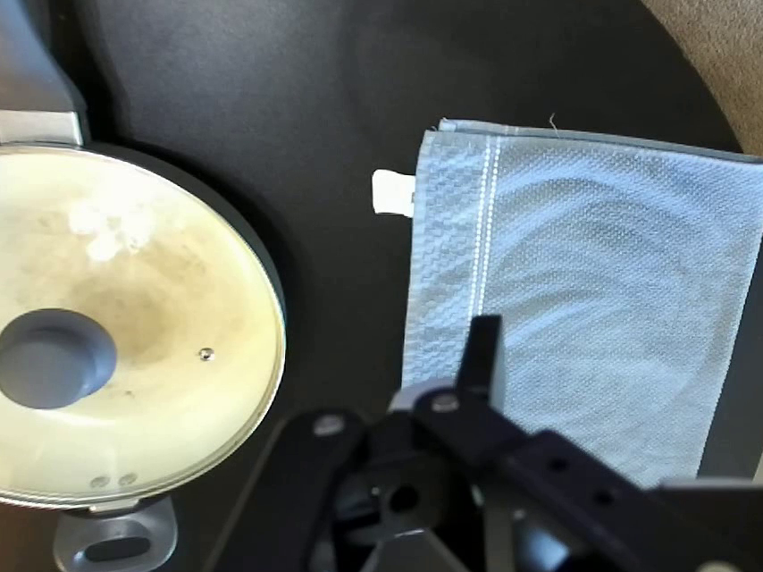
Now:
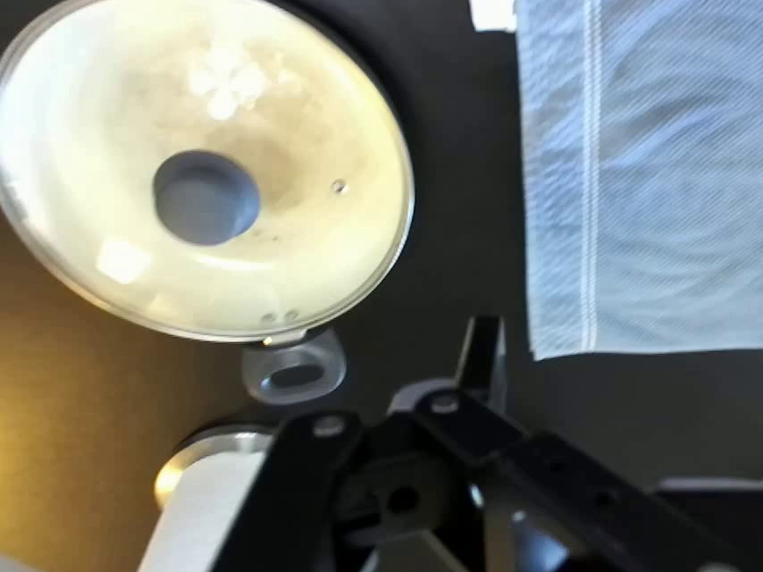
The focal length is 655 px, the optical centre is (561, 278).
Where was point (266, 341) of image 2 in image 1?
[91, 509]
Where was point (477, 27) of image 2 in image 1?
[376, 209]
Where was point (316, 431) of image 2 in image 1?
on the gripper
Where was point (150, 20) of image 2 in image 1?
[35, 174]
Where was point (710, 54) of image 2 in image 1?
[590, 256]
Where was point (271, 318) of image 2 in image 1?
[102, 482]
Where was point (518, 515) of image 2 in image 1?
on the gripper
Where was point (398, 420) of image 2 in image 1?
on the gripper
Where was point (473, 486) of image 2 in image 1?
on the gripper
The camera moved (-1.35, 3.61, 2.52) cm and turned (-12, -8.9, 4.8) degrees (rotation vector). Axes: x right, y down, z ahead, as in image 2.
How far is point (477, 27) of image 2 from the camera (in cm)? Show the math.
Same point in image 1: (376, 209)
Lens distortion: small
With the camera's turn undone = (376, 209) rotated by (12, 8.9, -4.8) degrees = (466, 82)
Shift in y = 82 - 27 = 55 px
Pixels from centre = 82 - 278 = -196 px
Depth = (focal length × move down - pixels from centre × move ahead) / shift = (655 × 3.61 - (-196) × 2.52) / 55 = (2364.55 - (-493.92)) / 55 = 2858.47 / 55 = 52.0 cm
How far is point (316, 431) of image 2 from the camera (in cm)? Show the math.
Same point in image 1: it moves with the camera, so can't triangulate
Estimated depth ≈ 10.5 cm
